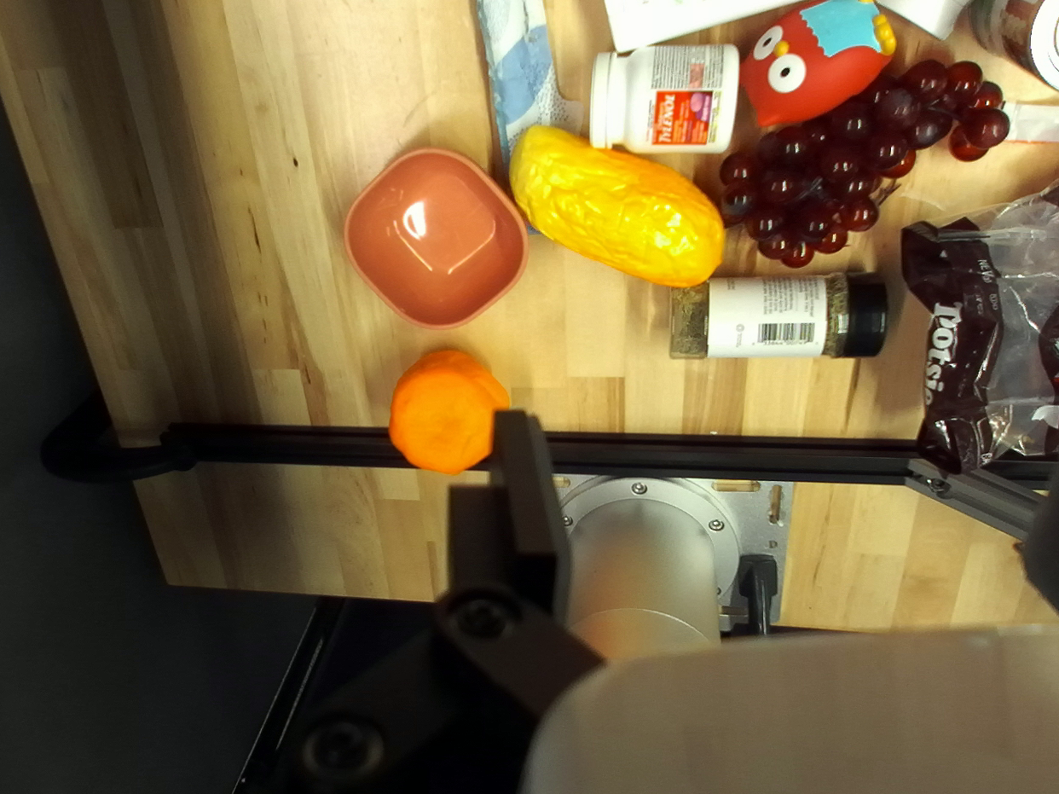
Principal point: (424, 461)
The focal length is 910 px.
(1) where is the spice jar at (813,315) relative to the camera? answer as x, y, z in m, using x right, y down, z forward.
Solution: (0.198, -0.069, 0.461)
